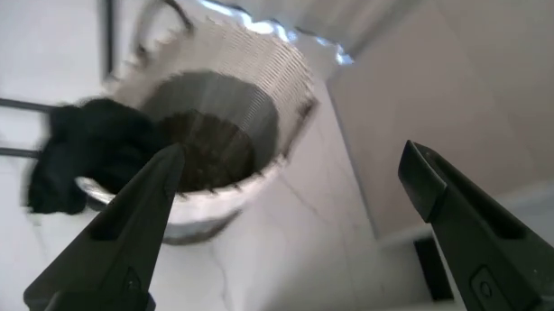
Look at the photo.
- What depth would a depth sensor at the camera report for the spot at 42,14 (cm)? Leave out the unit.
= 90.2
- What's the depth of the spot at 54,114 in this frame (cm)? Leave out the unit.
= 38.6
- What's the camera's distance to the spot at 518,166 (cm)? Leave out the unit.
= 79.9
